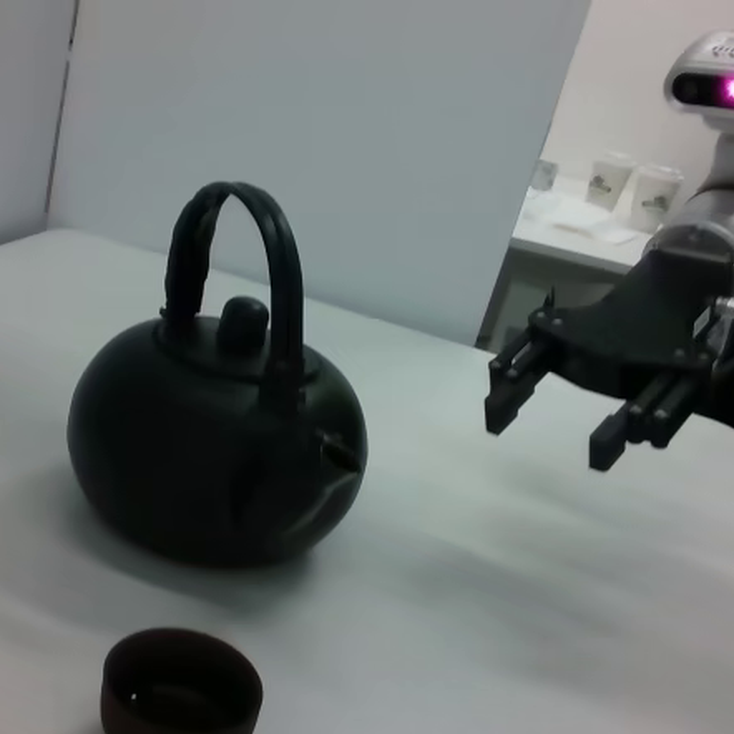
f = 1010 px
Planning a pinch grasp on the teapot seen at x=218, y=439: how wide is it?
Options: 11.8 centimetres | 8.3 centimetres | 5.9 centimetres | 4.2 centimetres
11.8 centimetres
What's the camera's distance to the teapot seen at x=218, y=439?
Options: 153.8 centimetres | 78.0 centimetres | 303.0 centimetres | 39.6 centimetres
39.6 centimetres
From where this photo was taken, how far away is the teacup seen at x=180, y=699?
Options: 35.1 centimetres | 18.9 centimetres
35.1 centimetres
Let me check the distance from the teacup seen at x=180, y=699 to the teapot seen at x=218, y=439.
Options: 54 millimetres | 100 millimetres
100 millimetres
